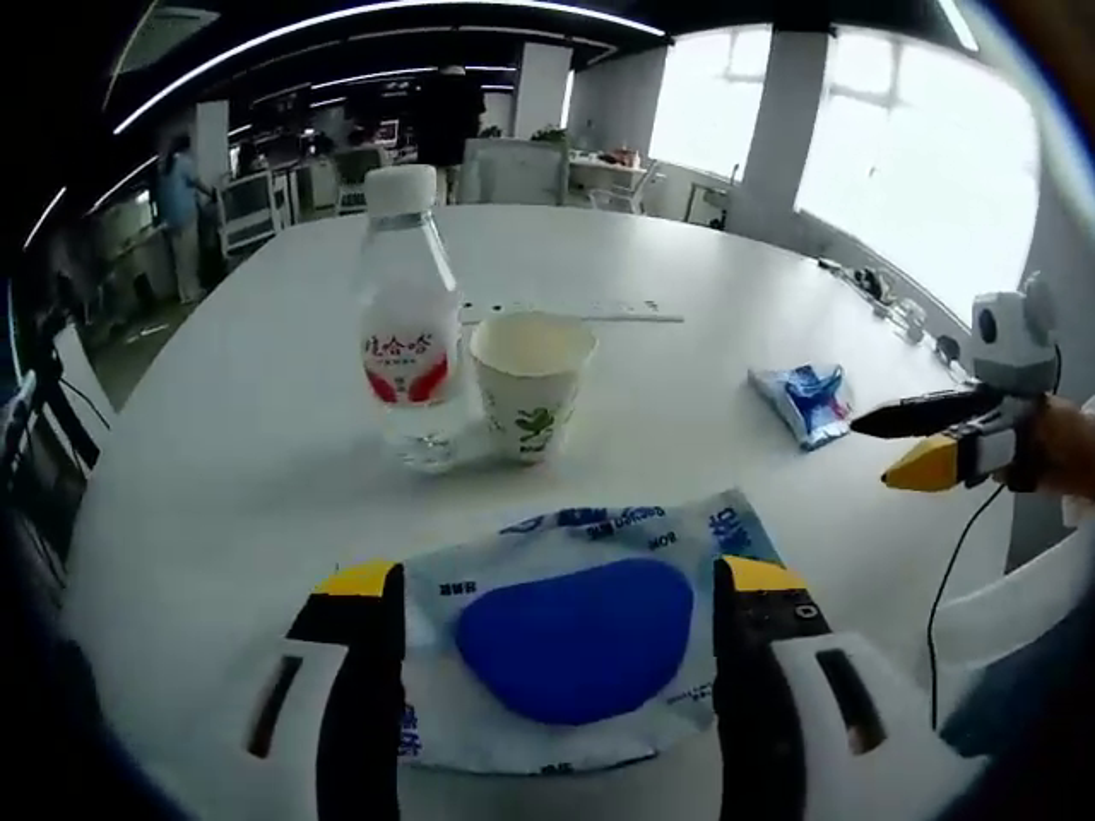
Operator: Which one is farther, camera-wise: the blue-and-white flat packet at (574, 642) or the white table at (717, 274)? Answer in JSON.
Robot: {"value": "white table"}
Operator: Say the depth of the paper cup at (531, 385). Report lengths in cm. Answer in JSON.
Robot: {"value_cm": 18.3}
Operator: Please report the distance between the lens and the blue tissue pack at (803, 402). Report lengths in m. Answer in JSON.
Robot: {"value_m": 0.300}
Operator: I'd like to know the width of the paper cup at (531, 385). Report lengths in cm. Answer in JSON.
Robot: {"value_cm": 6.2}
